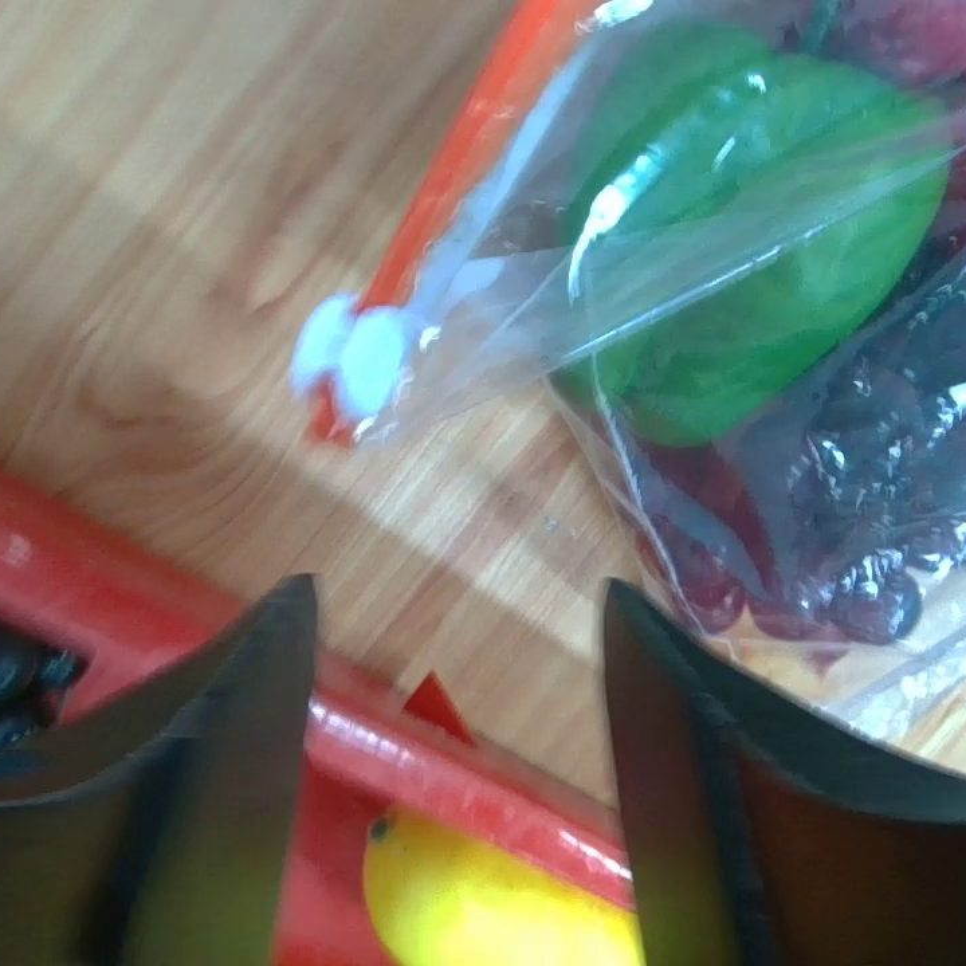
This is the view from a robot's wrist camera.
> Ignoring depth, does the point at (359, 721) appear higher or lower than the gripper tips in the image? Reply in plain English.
The point at (359, 721) is lower in the image.
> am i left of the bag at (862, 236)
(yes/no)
yes
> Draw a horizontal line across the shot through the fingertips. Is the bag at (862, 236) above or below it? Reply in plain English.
The bag at (862, 236) appears above the fingertips in the shot.
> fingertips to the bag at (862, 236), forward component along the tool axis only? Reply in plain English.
The approach depth from the fingertips to the bag at (862, 236) is about 7.1 cm.
